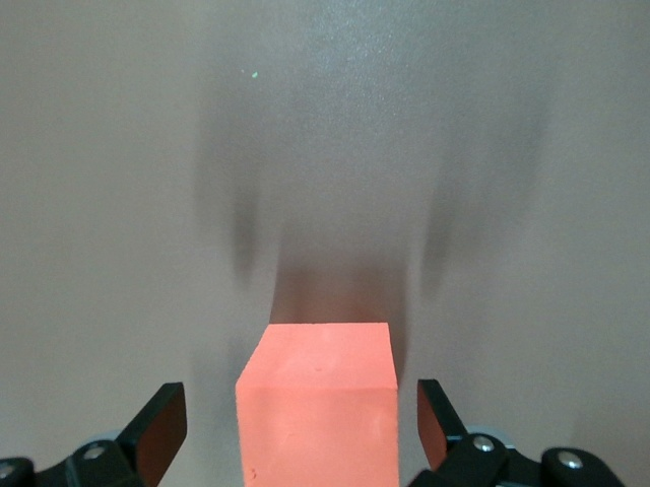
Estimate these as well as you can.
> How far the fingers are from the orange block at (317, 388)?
approximately 21 mm
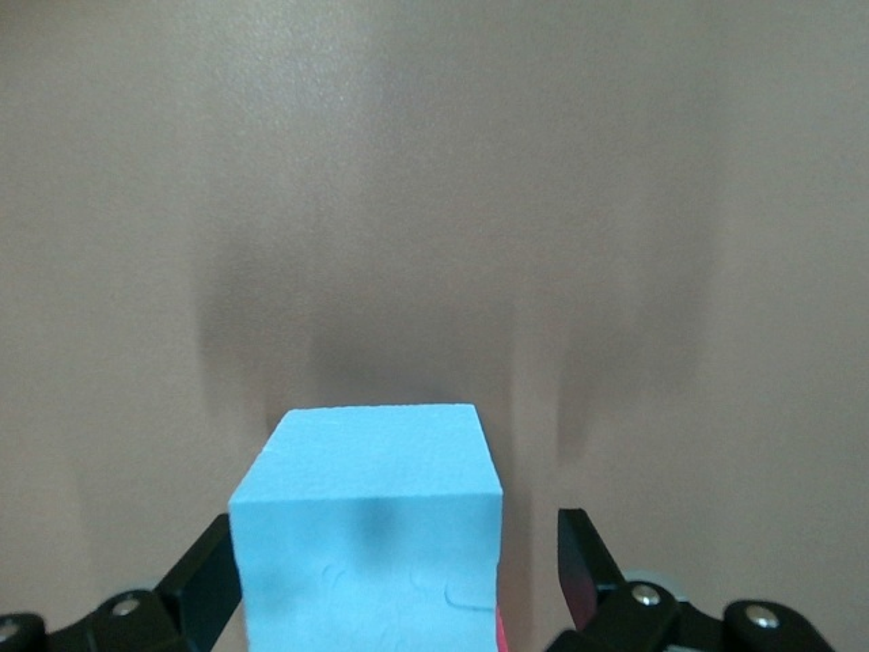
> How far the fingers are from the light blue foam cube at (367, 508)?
approximately 56 mm
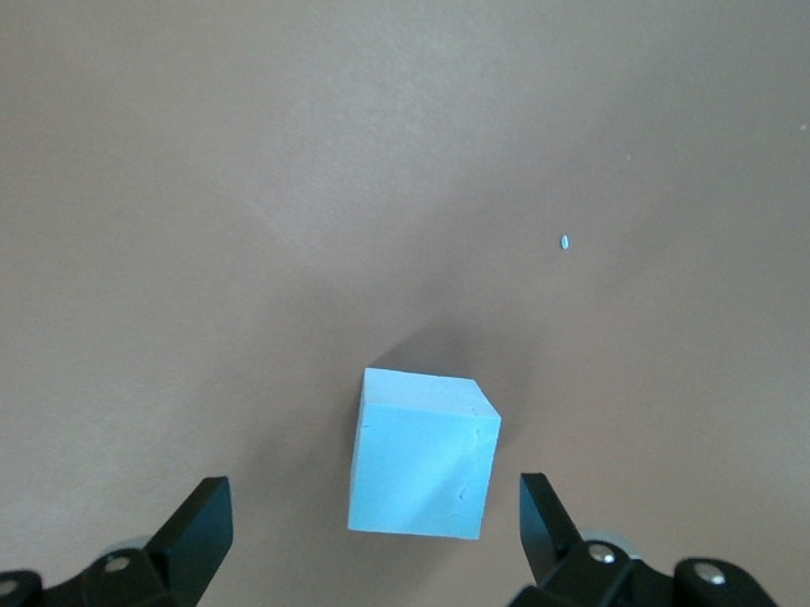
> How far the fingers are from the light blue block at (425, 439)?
approximately 52 mm
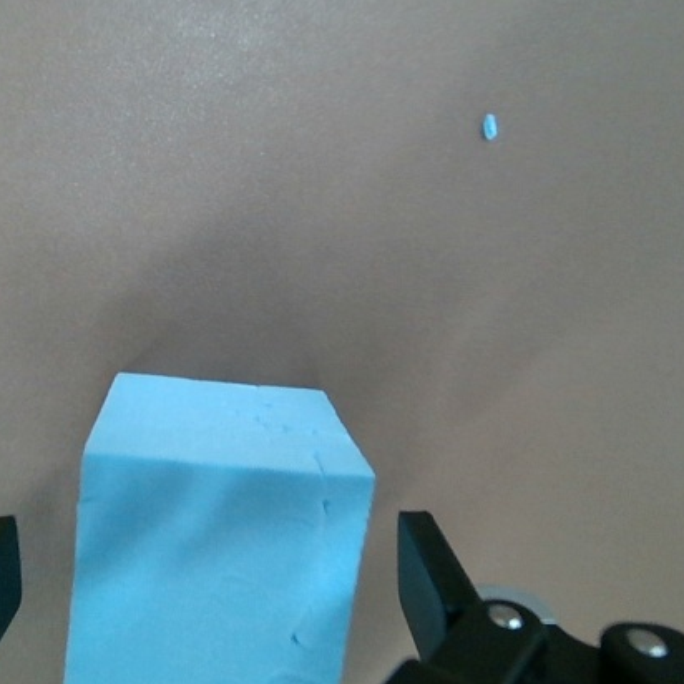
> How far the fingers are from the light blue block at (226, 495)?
approximately 40 mm
